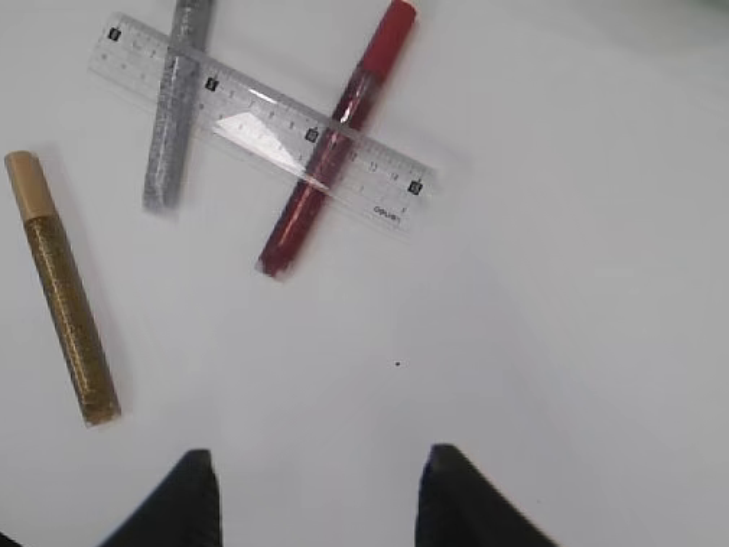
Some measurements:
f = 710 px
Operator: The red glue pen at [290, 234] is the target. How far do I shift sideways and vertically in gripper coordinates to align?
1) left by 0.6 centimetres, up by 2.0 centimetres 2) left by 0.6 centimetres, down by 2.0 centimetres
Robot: 2) left by 0.6 centimetres, down by 2.0 centimetres
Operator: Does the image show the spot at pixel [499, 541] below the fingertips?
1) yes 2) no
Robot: 1) yes
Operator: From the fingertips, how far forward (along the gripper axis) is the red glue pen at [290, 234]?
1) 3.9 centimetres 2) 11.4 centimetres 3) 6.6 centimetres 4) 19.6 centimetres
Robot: 4) 19.6 centimetres
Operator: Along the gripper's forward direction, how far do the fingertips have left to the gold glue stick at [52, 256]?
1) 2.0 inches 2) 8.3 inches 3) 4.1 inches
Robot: 2) 8.3 inches
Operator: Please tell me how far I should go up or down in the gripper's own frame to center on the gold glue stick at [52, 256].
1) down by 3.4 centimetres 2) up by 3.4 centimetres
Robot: 1) down by 3.4 centimetres
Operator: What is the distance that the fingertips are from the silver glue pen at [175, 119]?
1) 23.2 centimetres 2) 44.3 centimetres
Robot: 1) 23.2 centimetres
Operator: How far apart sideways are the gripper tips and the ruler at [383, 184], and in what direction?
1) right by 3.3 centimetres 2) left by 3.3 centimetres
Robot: 1) right by 3.3 centimetres
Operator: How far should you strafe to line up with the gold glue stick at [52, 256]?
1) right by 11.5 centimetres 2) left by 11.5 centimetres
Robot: 2) left by 11.5 centimetres
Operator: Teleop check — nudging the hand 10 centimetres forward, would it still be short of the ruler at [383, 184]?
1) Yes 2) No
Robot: 1) Yes
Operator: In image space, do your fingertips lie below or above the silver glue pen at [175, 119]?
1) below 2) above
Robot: 1) below
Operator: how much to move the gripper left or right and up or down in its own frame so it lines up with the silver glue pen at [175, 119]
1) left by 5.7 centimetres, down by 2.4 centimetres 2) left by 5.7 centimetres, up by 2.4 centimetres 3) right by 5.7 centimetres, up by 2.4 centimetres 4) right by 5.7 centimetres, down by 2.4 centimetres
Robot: 2) left by 5.7 centimetres, up by 2.4 centimetres
